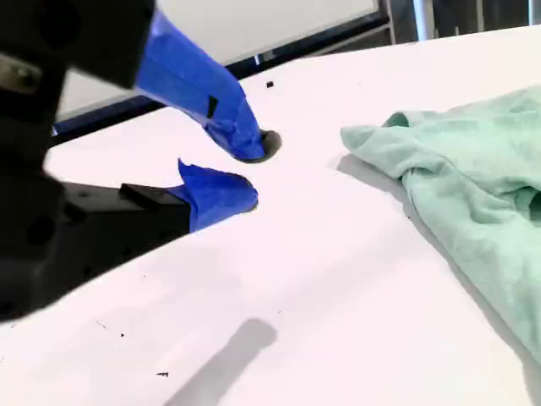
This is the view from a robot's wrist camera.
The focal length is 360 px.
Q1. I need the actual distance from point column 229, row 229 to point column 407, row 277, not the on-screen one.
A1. about 4 inches

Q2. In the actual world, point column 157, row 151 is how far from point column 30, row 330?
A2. about 12 inches

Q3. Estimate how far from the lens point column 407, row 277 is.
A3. about 5 inches

